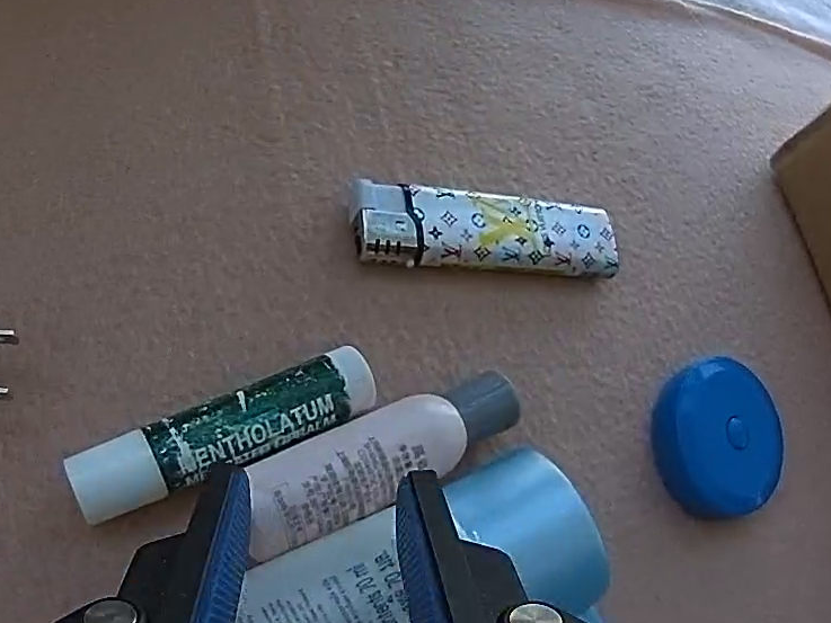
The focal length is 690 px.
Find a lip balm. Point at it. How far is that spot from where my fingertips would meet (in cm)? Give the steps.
Where the fingertips would meet: at (321, 484), depth ≈ 13.1 cm
Lip balm: at (277, 411), depth ≈ 14.6 cm
Ahead = object depth - fingertip depth = 14.6 - 13.1 = 1.5 cm
Right of the fingertips ≈ -0.9 cm
Down from the fingertips ≈ -1.2 cm
Distance = √(ahead² + right² + down²) = √(1.5² + (-0.9)² + (-1.2)²) = 2.1 cm
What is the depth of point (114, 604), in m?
0.078
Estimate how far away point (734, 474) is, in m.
0.171
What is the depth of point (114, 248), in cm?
16.7
